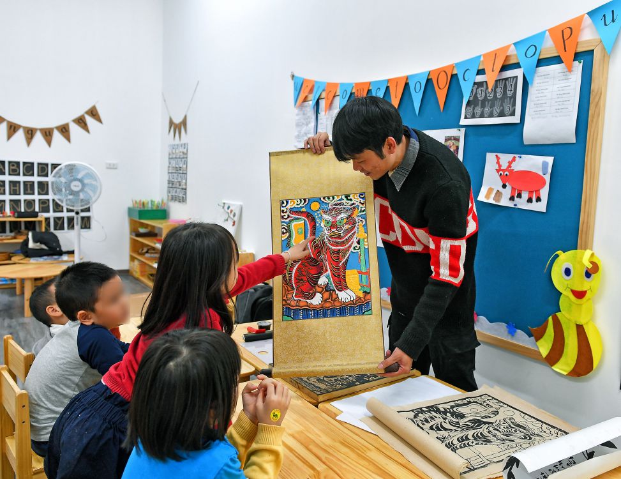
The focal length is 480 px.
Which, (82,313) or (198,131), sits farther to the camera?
(198,131)

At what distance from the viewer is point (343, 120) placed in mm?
1546

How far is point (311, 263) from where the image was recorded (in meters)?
1.87

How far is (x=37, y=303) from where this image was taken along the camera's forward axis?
247 centimetres

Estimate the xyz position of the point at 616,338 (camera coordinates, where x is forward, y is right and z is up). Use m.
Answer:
(1.86, 1.19, -0.39)

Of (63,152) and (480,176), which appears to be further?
(63,152)

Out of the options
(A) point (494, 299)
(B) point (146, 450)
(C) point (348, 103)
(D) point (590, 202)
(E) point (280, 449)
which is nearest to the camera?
(B) point (146, 450)

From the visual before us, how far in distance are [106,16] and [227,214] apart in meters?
3.87

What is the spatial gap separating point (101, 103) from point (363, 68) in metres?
5.00

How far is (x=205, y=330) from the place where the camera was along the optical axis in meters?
1.05

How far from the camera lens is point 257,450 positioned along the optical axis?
111 centimetres

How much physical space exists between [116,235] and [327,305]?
617 cm

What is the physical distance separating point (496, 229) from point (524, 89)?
64 centimetres

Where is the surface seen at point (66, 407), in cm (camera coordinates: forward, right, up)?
(149, -76, -52)

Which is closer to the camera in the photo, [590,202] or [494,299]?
[590,202]

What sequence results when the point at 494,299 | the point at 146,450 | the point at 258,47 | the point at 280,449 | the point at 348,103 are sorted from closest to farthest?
the point at 146,450
the point at 280,449
the point at 348,103
the point at 494,299
the point at 258,47

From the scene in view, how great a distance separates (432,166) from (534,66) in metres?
0.83

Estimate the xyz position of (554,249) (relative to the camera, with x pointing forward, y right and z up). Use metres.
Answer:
(2.04, 1.04, -0.04)

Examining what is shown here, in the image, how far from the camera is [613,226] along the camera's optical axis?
6.02 feet

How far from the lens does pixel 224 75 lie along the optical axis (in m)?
5.19

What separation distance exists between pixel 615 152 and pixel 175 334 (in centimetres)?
173

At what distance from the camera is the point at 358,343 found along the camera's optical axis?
1735 mm

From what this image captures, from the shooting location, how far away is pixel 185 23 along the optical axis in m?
6.28
